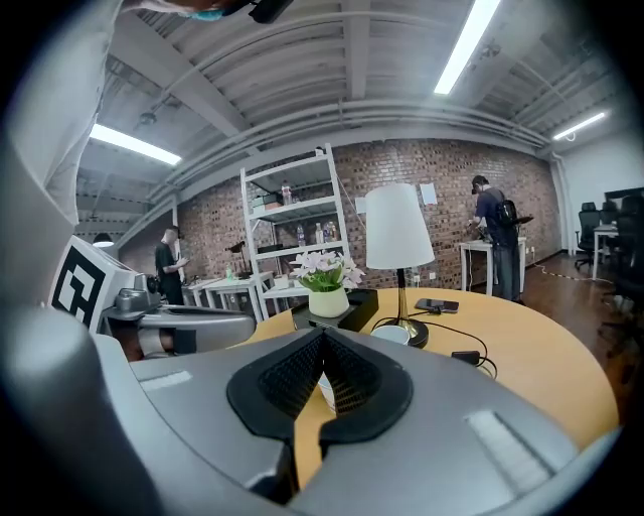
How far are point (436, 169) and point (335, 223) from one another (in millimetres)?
1646

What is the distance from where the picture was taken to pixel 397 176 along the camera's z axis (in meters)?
1.780

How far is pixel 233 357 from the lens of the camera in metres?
0.067

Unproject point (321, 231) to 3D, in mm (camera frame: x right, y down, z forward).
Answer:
(-34, -227, 1458)

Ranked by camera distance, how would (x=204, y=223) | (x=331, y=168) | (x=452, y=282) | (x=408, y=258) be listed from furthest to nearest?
(x=204, y=223) → (x=452, y=282) → (x=331, y=168) → (x=408, y=258)

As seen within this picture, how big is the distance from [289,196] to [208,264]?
203.2cm

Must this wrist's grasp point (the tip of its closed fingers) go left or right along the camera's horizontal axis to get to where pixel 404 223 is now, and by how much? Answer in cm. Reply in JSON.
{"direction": "right", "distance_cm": 16.2}

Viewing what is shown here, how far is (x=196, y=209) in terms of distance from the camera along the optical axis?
7.411ft

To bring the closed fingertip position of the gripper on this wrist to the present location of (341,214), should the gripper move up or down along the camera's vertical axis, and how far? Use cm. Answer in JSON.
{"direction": "up", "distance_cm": 41.2}

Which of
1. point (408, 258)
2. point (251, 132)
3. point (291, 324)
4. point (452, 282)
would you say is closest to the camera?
point (408, 258)

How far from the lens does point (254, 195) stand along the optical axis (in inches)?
81.65

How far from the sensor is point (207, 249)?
228.7 cm

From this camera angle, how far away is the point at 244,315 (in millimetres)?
133

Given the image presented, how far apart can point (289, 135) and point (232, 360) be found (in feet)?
7.633

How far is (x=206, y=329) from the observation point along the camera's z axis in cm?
10.0

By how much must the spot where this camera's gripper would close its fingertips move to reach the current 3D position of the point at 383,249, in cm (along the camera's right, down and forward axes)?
(12.6, -6.4, 18.9)

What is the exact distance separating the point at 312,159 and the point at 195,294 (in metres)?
2.280

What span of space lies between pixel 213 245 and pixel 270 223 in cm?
117.5

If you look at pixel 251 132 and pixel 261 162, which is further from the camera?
pixel 261 162

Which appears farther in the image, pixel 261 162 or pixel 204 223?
pixel 204 223

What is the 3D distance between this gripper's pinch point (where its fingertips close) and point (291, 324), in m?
0.497

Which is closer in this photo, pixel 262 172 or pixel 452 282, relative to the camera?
pixel 262 172

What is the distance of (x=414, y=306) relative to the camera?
498 millimetres

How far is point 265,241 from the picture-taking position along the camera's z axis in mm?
2094

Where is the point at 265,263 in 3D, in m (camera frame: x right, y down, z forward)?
(-0.873, 0.128, 2.125)

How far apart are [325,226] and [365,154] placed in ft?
3.997

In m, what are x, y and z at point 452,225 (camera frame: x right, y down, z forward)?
(1.769, -0.410, 1.730)
